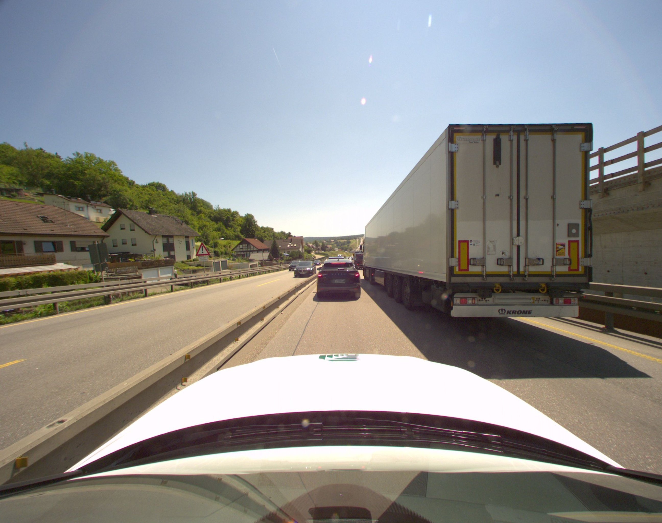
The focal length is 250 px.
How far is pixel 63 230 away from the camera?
91.3 feet

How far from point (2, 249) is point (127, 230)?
21560 mm

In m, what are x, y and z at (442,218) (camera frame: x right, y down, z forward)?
(2.08, -0.79, 4.83)

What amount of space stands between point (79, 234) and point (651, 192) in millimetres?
44802

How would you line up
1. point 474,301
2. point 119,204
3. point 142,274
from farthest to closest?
point 119,204 → point 142,274 → point 474,301

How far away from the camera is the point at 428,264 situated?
554 centimetres

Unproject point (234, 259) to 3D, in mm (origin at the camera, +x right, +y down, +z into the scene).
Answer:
(-30534, -320, 74437)

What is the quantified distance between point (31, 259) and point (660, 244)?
4256cm

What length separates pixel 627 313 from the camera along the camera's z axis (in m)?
4.70

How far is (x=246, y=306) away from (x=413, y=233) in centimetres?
614

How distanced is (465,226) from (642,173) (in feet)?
27.1

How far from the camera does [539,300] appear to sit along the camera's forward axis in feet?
14.4

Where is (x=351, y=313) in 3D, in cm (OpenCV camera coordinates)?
(45, 151, 712)

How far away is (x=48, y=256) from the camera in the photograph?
26.2 metres

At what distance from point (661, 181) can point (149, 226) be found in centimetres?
6085

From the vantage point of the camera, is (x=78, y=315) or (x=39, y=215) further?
(x=39, y=215)

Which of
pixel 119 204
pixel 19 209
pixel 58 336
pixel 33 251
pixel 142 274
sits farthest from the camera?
pixel 119 204

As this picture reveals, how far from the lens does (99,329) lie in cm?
608

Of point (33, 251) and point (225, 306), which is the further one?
point (33, 251)

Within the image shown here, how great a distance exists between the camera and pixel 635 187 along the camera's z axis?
756 centimetres

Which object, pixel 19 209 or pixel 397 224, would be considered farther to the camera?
pixel 19 209

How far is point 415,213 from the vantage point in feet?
21.3

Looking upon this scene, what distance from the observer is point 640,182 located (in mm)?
7420
